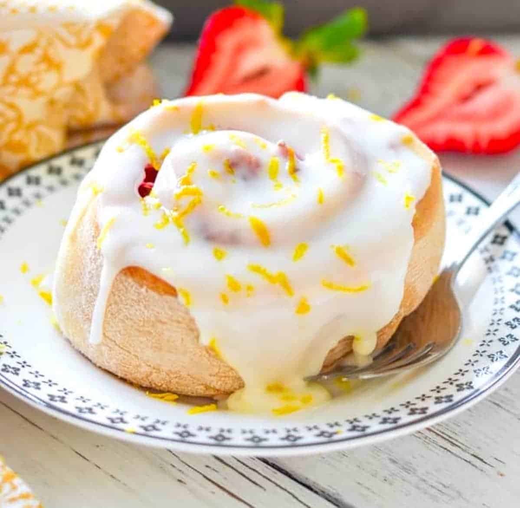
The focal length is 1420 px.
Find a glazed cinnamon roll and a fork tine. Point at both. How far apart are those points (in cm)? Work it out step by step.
Glazed cinnamon roll: pixel (247, 246), depth ≈ 31.2 cm
Fork tine: pixel (371, 365), depth ≈ 33.0 cm
Gap in the image plane ≈ 4.0 cm
Depth gap = 33.0 − 31.2 = 1.8 cm
Straight-line distance = √(gap in the image plane² + depth gap²) = √(4.0² + 1.8²) = 4.4 cm
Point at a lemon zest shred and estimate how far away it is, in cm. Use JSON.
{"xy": [327, 152], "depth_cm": 33.0}
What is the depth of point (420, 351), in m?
0.333
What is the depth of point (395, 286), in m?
0.322
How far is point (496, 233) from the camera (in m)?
0.371
